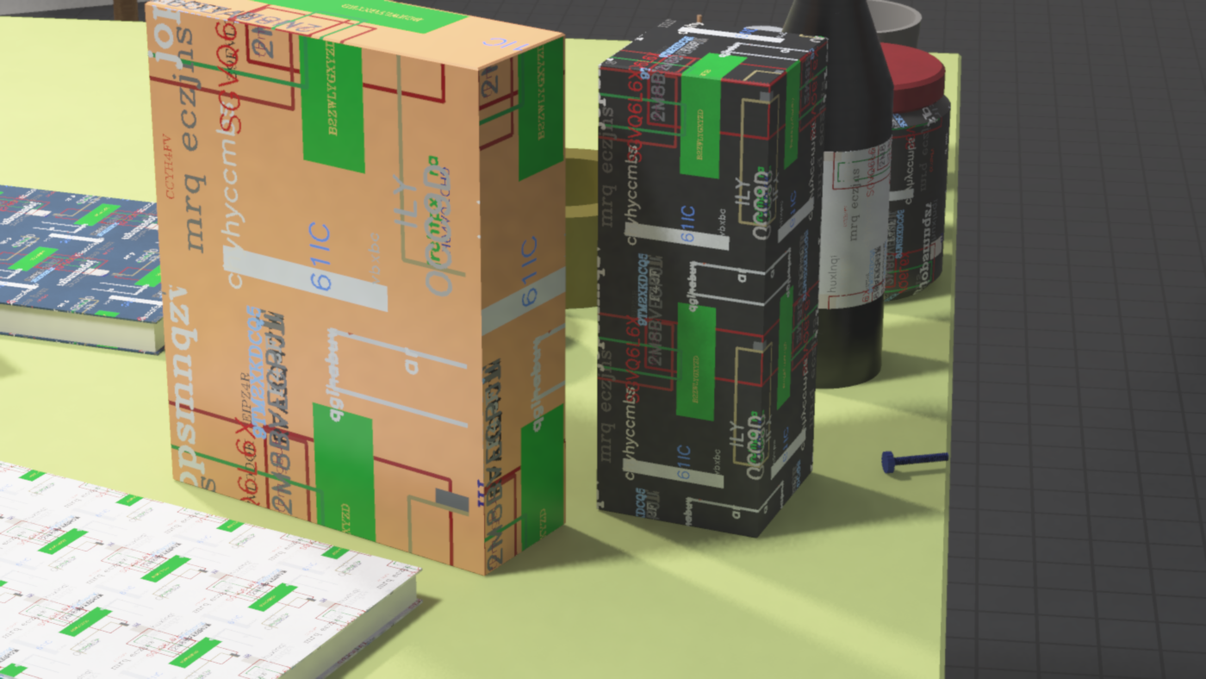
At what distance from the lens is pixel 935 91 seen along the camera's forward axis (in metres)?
1.376

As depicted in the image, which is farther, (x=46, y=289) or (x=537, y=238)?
(x=46, y=289)

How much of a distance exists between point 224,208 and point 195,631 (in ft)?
0.606

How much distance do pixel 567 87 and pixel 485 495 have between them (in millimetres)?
666

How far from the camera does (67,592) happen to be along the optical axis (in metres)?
1.076

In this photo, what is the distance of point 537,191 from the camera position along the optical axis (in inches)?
43.08

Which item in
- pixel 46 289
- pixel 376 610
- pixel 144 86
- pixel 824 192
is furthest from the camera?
pixel 144 86

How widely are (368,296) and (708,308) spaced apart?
13.6 centimetres

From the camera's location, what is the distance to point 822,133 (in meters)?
1.154

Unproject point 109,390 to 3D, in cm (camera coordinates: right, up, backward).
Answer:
(-22.7, -2.4, -129.5)

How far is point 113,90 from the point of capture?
5.667ft

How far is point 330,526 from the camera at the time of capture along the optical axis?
3.807ft

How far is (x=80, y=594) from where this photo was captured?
107.4 cm

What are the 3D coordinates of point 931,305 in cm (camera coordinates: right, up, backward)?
(16.3, 1.7, -139.9)

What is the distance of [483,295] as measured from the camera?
1.078 meters

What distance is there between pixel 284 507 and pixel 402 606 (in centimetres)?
10.3

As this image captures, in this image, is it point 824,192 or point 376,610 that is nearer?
point 376,610
